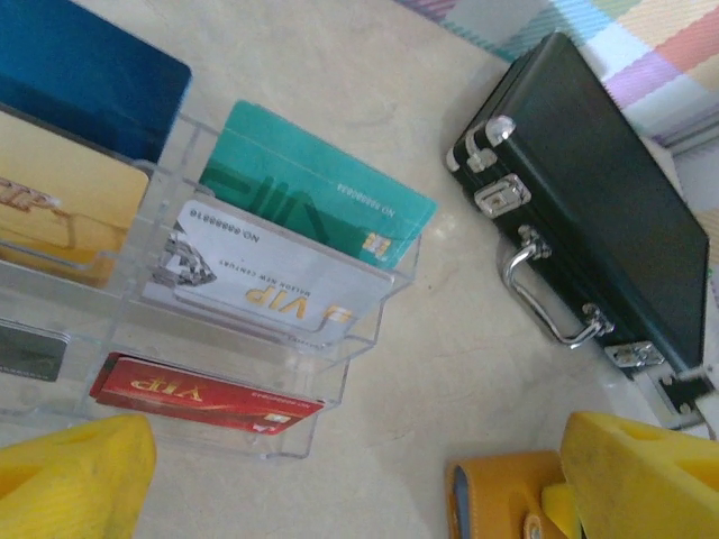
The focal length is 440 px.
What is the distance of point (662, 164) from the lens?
67.1 centimetres

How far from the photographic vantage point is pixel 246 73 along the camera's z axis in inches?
11.33

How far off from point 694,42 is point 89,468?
0.71 metres

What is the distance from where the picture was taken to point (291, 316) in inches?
7.38

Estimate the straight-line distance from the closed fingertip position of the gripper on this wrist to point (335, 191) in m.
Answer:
0.10

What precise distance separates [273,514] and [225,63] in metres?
0.27

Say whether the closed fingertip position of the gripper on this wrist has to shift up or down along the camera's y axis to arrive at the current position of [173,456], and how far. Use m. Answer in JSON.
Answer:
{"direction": "down", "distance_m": 0.051}

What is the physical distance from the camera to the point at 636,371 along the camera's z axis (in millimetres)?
409

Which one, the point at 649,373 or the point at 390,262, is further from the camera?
the point at 649,373

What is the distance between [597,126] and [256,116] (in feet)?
1.22

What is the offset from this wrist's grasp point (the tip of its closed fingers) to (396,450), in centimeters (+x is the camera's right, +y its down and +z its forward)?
(2.6, 7.6, 17.8)

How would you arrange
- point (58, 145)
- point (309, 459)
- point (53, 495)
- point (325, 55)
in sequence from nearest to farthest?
point (53, 495) < point (58, 145) < point (309, 459) < point (325, 55)

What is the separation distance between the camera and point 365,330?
283mm

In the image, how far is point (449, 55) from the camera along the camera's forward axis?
0.42m

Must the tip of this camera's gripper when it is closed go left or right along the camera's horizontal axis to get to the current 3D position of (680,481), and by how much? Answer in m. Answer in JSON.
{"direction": "right", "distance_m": 0.046}

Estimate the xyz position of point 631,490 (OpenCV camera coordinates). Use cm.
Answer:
(4.6, 3.6, 7.2)

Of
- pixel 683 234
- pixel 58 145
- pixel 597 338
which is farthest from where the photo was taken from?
pixel 683 234

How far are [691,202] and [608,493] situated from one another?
834 millimetres

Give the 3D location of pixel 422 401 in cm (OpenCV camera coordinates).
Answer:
(4.6, 8.6, 29.2)

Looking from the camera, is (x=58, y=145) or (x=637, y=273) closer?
(x=58, y=145)

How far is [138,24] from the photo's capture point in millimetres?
256

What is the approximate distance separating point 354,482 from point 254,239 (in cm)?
16.4

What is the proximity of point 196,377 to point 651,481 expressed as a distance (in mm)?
149

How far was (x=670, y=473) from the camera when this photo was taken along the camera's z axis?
6.5 cm

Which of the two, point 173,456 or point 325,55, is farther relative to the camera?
point 325,55

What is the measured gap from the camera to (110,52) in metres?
0.13

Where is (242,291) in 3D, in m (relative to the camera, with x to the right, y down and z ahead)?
(-0.044, 0.008, 0.175)
